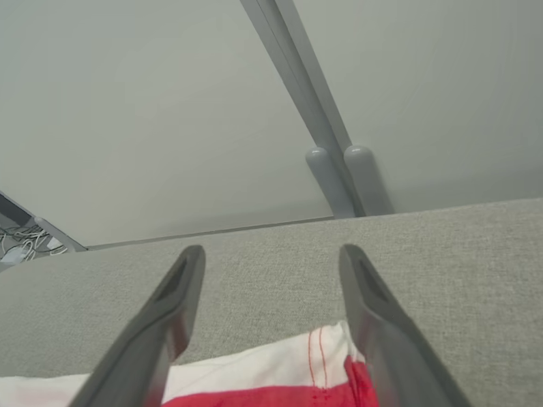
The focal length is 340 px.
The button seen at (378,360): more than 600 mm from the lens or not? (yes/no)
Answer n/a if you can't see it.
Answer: n/a
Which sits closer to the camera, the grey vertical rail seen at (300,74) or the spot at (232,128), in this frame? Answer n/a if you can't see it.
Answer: The grey vertical rail seen at (300,74), I think.
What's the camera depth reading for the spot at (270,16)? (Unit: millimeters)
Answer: Maybe 415 mm.
